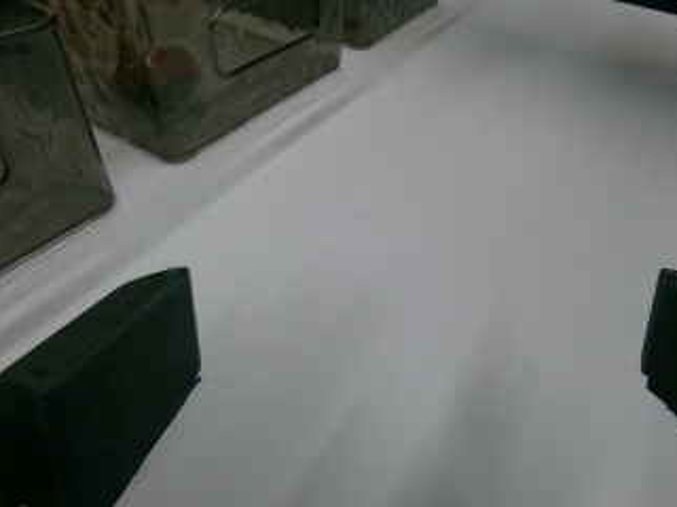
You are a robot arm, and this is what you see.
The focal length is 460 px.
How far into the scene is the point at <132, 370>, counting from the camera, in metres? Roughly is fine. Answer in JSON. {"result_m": 0.07}
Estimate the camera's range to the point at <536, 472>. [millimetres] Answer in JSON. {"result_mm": 134}
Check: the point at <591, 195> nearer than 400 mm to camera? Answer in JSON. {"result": true}
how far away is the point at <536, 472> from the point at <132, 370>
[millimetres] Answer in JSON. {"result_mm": 121}
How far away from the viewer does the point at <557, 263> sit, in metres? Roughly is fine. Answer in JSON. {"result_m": 0.20}
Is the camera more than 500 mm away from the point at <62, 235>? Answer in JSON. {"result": false}
